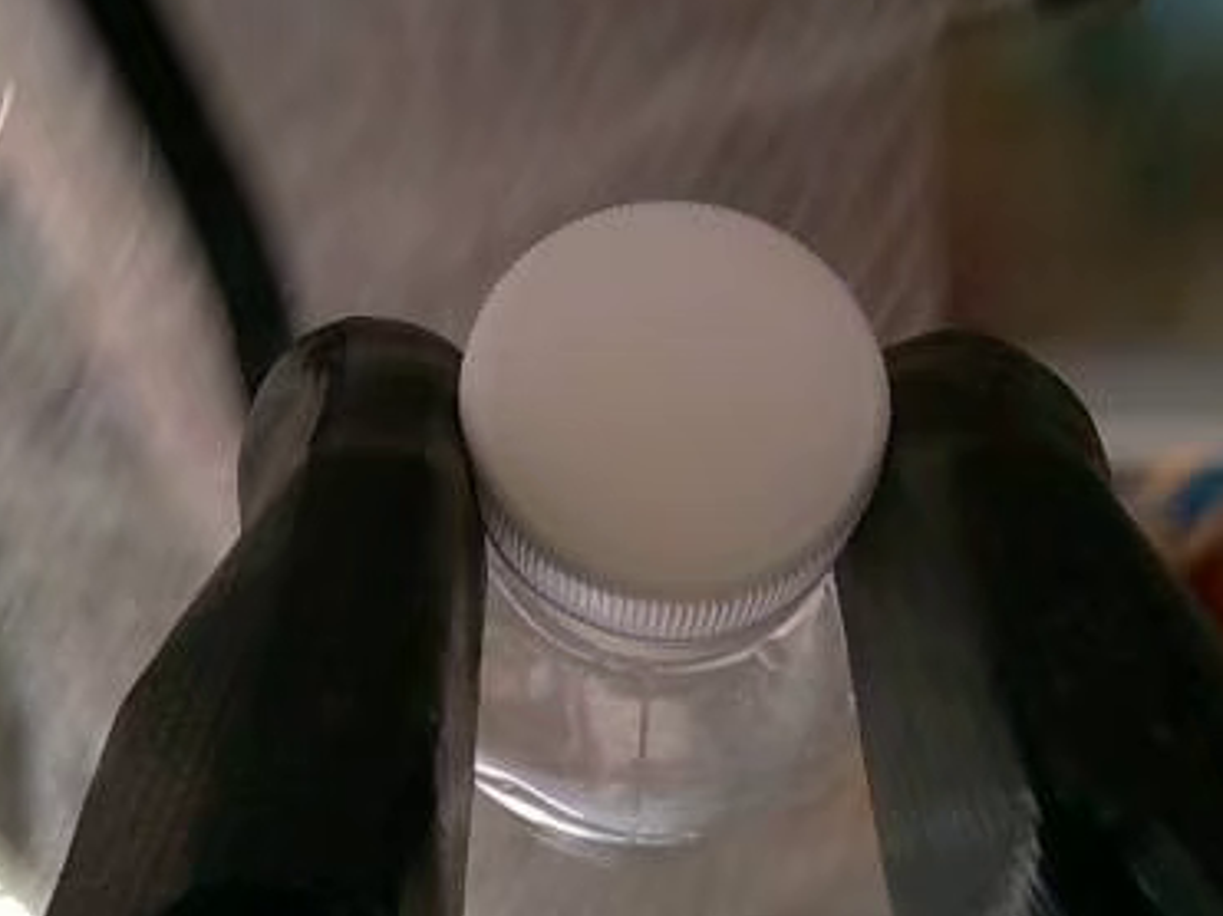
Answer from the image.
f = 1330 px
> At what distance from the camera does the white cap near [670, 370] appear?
~8.7 cm.
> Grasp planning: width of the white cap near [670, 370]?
~2.7 cm.
